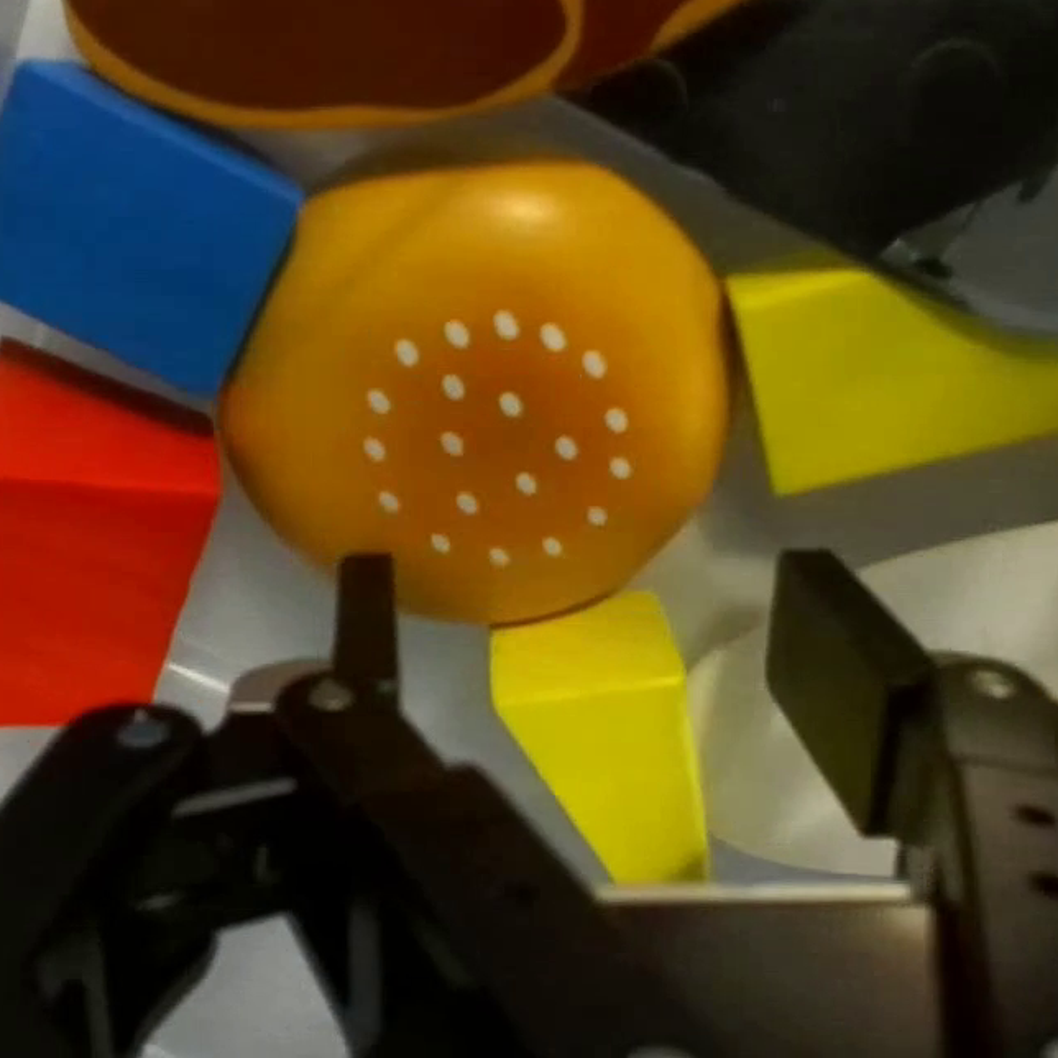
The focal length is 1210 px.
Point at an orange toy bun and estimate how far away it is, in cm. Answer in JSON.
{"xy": [488, 370], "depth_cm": 15.4}
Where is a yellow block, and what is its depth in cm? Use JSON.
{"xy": [613, 746], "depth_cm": 16.5}
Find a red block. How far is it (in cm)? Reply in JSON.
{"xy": [61, 567], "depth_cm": 16.5}
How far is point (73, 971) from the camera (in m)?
0.091
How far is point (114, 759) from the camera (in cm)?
11.0
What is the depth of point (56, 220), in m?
0.153
